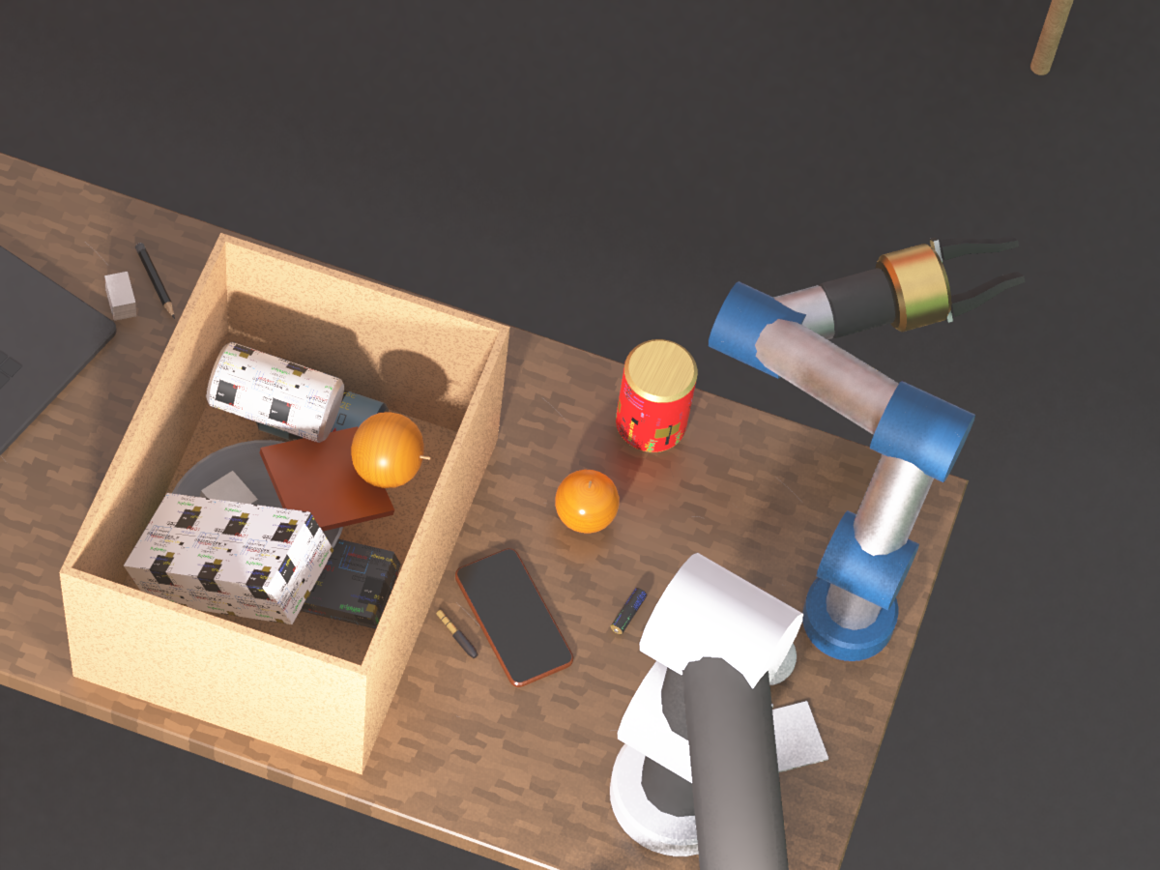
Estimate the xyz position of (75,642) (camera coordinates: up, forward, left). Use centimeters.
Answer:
(-19.8, 311.2, 48.1)

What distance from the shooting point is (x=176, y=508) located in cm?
312.6

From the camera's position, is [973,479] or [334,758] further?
[973,479]

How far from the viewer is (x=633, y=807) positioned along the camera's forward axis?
3120 millimetres

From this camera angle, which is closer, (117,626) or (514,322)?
(117,626)

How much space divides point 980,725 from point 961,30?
3.585ft

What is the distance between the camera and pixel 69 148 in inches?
174.80

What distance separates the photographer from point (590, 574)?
3281 mm

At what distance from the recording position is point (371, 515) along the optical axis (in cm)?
317.6

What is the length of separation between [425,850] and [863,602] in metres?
0.976

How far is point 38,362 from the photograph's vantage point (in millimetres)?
3341

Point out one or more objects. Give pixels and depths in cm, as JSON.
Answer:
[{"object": "pencil", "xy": [155, 277], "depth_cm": 340.5}, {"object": "box", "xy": [354, 584], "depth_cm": 319.9}]

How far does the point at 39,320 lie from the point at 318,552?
1.586ft

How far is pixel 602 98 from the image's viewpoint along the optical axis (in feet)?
14.930

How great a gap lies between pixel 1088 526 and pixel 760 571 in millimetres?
1084

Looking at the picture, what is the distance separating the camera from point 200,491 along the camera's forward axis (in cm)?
323.4

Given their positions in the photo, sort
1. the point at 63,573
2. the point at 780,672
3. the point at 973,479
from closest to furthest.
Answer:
1. the point at 63,573
2. the point at 780,672
3. the point at 973,479

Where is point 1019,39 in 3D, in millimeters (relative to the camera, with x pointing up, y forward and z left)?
(566, 4659, -628)
